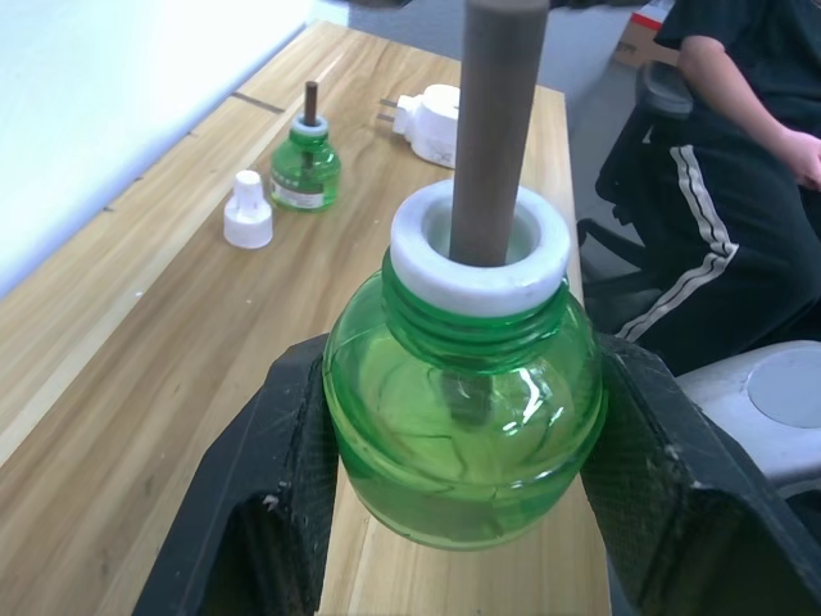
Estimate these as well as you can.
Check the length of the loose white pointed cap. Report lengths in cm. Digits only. 4.0
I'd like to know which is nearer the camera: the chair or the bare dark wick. bare dark wick
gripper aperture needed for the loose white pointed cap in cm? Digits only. 2.3
